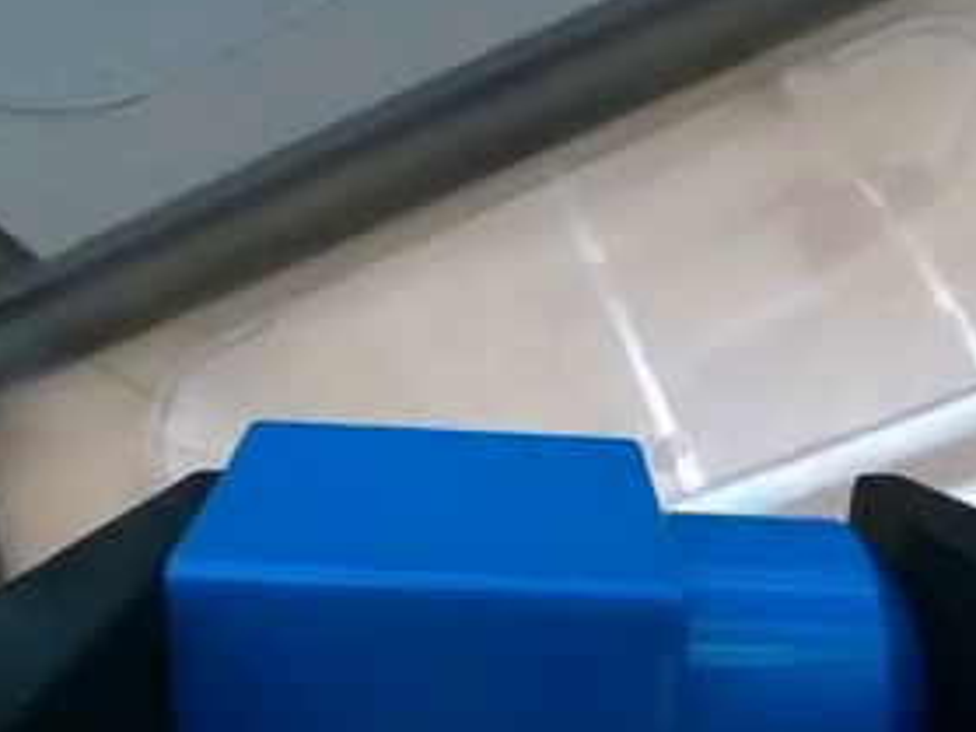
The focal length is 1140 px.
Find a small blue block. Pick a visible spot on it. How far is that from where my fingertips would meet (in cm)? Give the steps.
Where the fingertips would meet: at (544, 541), depth ≈ 11.0 cm
Small blue block: at (425, 607), depth ≈ 7.7 cm
Ahead = object depth - fingertip depth = 7.7 - 11.0 = -3.3 cm
Right of the fingertips ≈ -1.1 cm
Down from the fingertips ≈ -0.1 cm
Straight-line distance = sqrt(ahead^2 + right^2 + down^2) = sqrt((-3.3)^2 + (-1.1)^2 + (-0.1)^2) = 3.5 cm
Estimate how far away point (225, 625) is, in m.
0.08
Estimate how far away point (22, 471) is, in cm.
28.1
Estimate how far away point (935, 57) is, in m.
0.26
